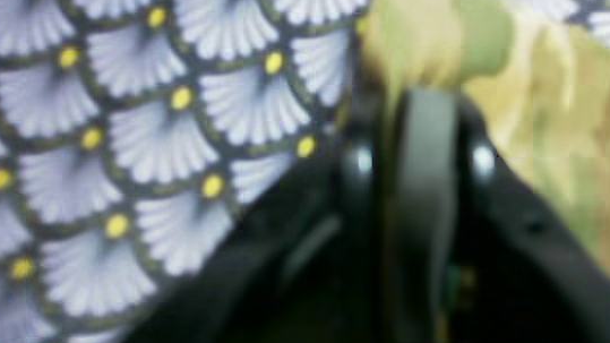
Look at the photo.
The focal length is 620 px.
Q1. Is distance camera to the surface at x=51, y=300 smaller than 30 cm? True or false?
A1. true

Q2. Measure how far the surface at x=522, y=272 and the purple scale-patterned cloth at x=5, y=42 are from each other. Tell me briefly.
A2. It comes to 17.8 cm.

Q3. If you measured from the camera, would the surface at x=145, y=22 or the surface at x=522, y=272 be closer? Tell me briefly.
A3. That's the surface at x=522, y=272.

